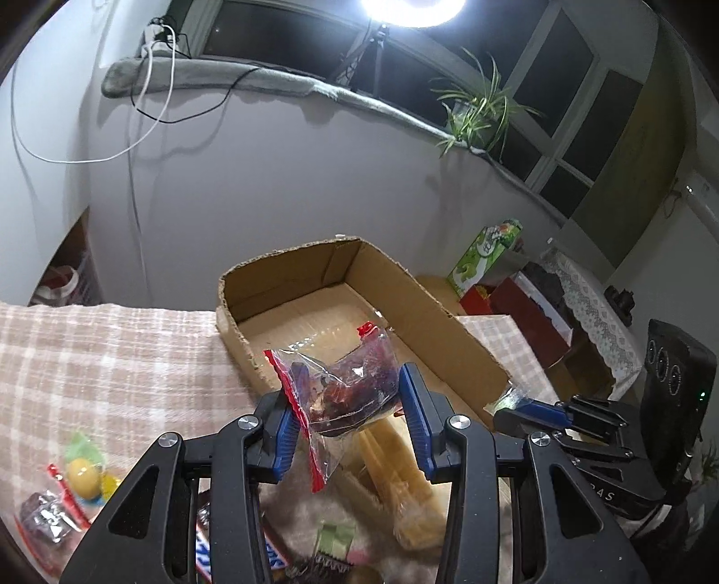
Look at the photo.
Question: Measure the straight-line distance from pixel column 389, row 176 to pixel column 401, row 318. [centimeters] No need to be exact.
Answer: 43

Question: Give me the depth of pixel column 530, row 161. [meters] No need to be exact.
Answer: 1.51

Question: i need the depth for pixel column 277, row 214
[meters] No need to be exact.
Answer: 0.57

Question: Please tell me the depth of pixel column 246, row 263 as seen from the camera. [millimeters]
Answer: 187

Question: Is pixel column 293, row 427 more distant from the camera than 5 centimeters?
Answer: Yes.

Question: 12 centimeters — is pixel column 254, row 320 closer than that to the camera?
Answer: No.

